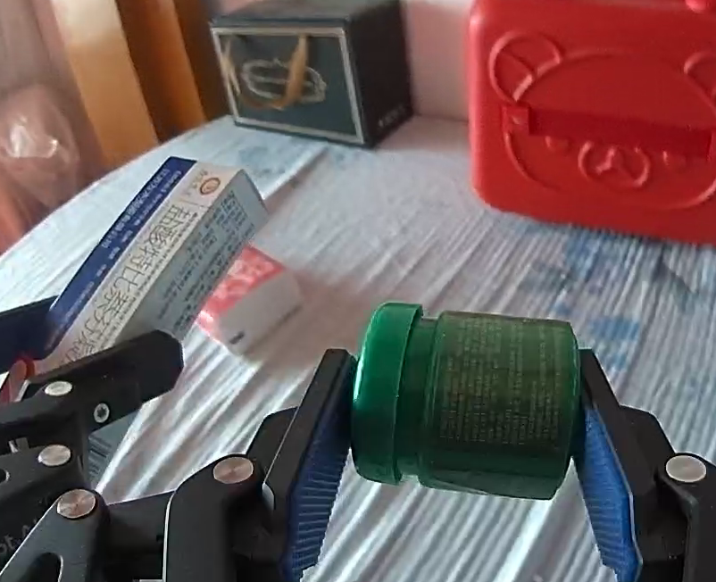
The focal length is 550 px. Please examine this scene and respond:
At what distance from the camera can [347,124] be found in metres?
0.697

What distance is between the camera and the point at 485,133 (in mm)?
478

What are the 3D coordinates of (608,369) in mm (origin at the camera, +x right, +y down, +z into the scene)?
(189, 64, 390)

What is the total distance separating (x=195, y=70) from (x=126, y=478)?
0.704 meters

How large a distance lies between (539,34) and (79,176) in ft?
4.548

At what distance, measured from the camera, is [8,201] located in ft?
4.491

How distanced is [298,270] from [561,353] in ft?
1.533

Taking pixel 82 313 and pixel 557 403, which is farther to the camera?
pixel 82 313

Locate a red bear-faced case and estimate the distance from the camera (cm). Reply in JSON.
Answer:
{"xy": [628, 128], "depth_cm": 40.0}

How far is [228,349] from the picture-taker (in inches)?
18.46

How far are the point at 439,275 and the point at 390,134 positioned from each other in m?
0.303

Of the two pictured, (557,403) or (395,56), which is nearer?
(557,403)

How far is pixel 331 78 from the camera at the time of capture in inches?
25.94

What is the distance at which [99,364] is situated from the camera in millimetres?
133

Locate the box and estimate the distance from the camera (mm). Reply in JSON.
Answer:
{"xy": [168, 236], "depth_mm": 162}

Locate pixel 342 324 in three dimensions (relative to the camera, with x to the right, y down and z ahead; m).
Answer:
(-0.014, 0.030, 0.486)

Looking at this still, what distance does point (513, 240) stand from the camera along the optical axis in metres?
0.523

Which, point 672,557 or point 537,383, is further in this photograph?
point 537,383

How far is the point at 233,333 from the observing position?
46.5 cm

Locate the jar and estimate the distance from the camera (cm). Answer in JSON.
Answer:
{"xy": [471, 405], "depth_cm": 9.5}
